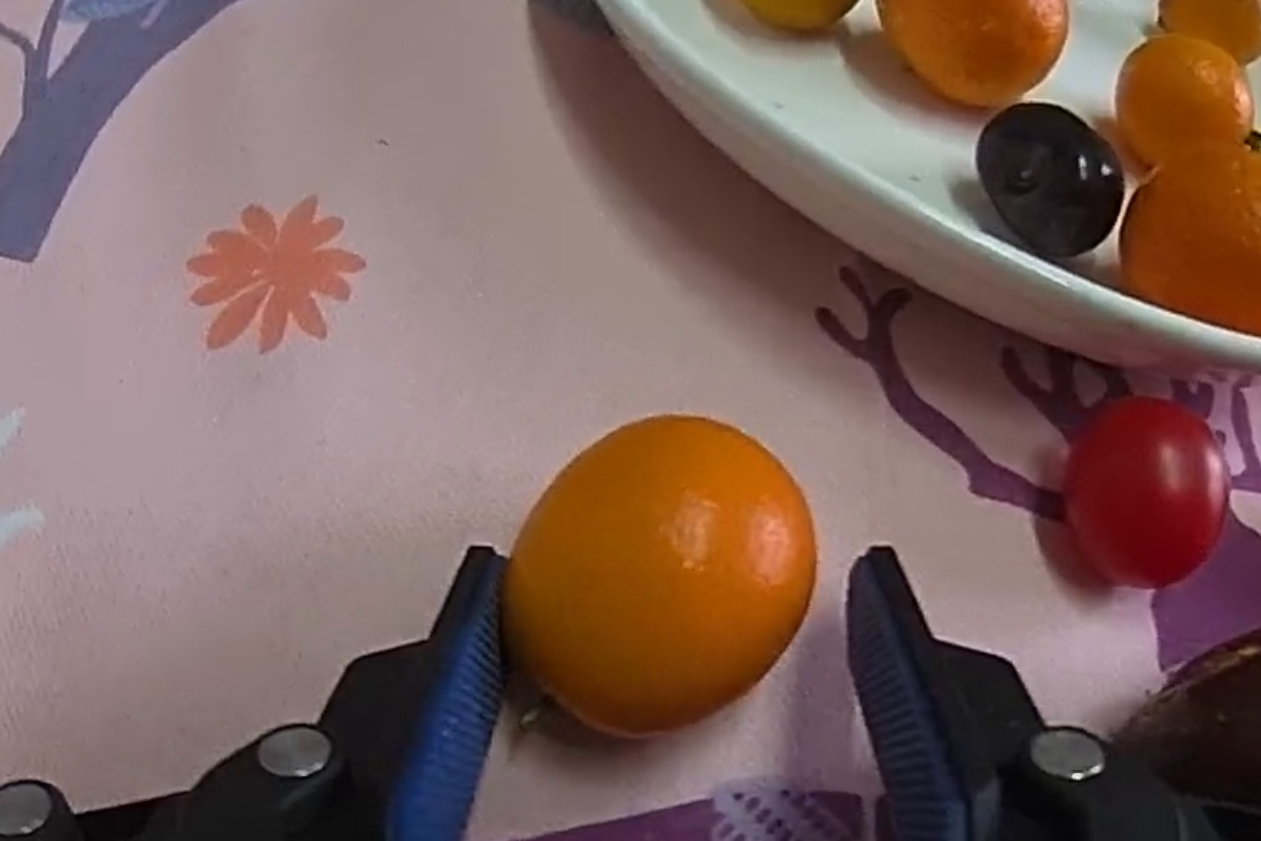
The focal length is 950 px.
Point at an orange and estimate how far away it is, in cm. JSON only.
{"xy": [661, 567], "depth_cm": 10.5}
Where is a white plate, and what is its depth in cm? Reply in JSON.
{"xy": [849, 170], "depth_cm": 13.9}
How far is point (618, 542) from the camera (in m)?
0.11
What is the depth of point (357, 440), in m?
0.14
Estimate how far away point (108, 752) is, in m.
0.10
